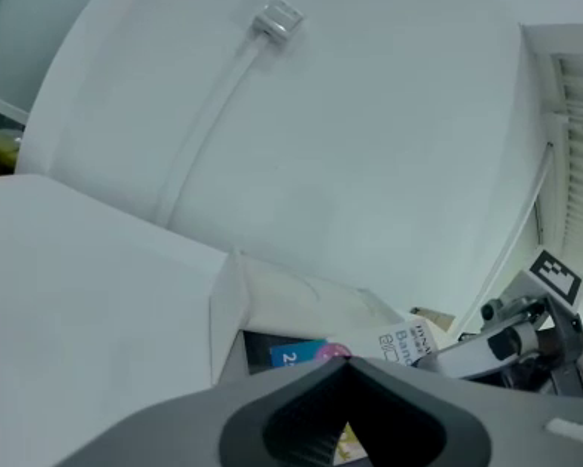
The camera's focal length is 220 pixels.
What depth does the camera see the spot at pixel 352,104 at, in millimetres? Depth: 531 millimetres.
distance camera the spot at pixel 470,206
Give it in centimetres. Around 86.2 centimetres.
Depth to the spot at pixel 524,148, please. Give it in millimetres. Roughly 920 millimetres from the viewpoint.
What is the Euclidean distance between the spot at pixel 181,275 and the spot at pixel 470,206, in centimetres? About 117.1 centimetres apart.
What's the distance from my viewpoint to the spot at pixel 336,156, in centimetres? 56.9 centimetres from the camera.
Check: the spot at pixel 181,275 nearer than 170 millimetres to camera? No.
